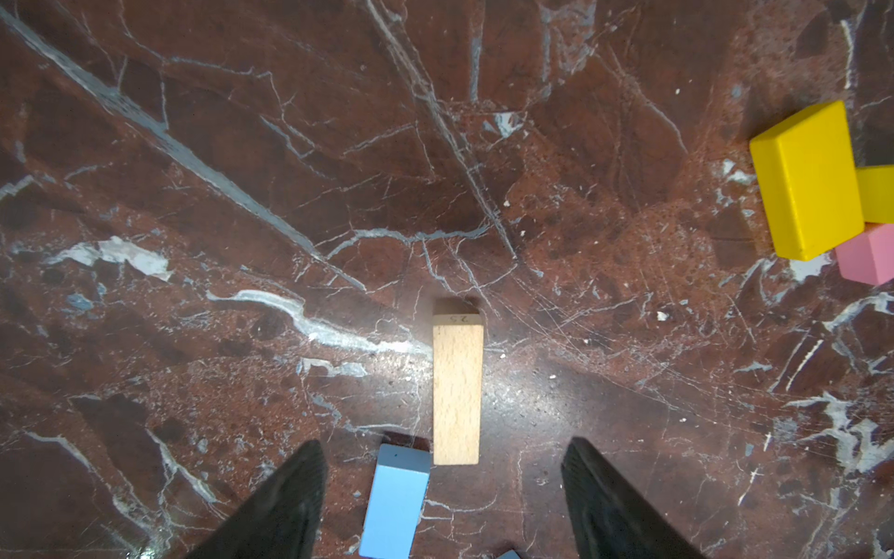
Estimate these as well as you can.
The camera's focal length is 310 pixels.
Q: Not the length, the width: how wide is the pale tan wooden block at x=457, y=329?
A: Around 24 millimetres
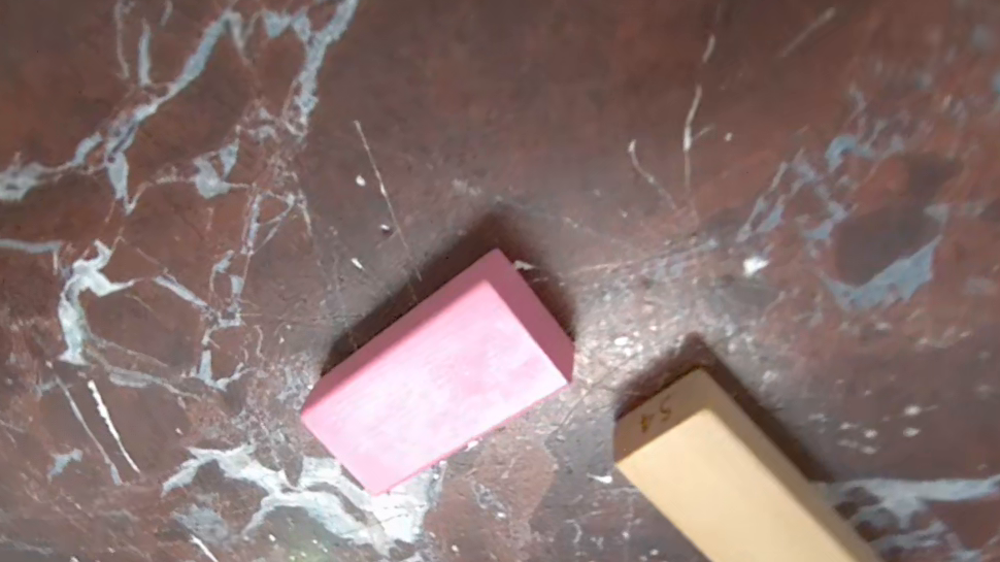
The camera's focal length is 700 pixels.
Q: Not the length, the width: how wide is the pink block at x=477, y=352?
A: Around 31 millimetres
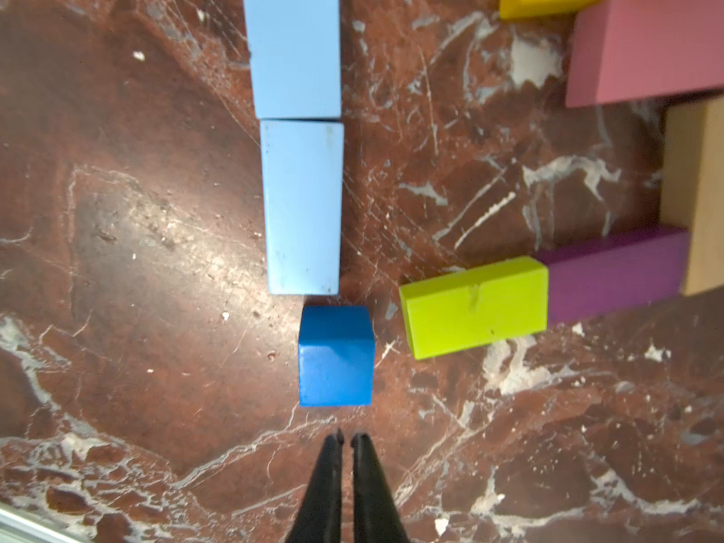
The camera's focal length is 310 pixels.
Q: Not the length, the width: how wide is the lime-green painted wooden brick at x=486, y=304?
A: Around 32 millimetres
